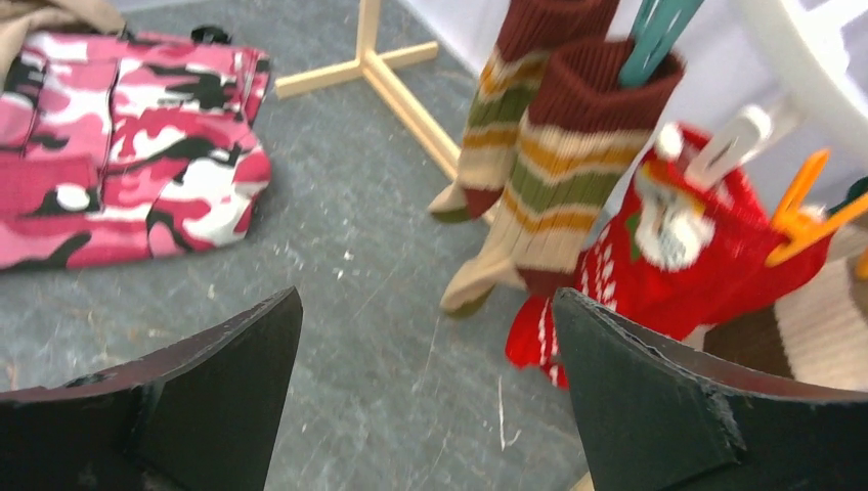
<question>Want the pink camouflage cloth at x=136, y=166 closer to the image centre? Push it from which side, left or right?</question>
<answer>left</answer>
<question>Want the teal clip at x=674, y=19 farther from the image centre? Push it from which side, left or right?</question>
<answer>left</answer>
